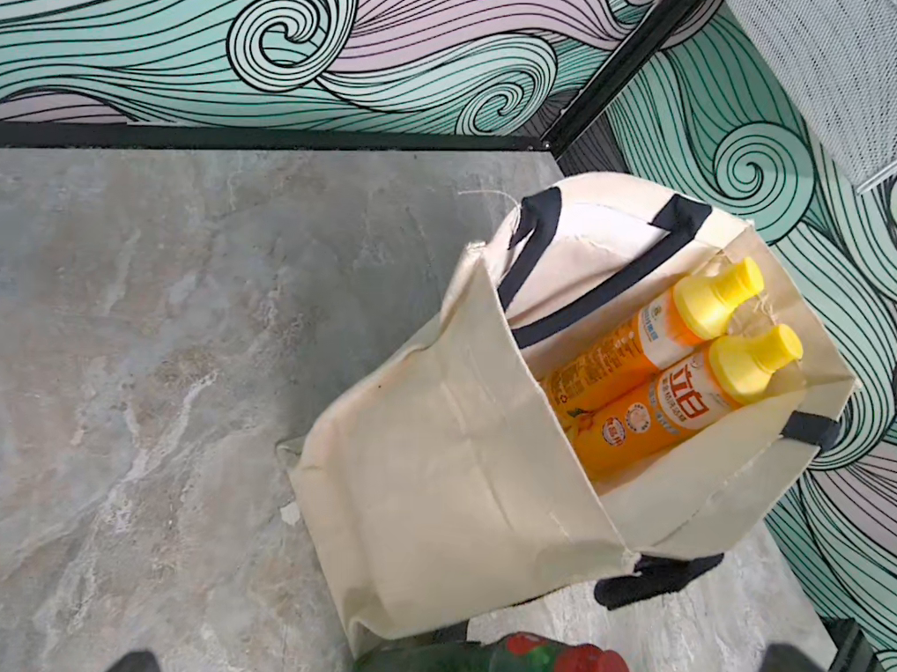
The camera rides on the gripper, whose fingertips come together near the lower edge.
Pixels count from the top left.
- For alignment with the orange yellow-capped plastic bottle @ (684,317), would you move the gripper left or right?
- right
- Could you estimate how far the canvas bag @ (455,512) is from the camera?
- ~30.3 cm
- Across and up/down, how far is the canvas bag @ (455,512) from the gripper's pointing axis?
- left by 0.2 cm, down by 12.6 cm
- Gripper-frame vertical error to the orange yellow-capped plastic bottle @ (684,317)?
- down by 12.1 cm
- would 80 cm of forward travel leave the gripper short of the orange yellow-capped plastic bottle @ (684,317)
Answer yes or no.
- no
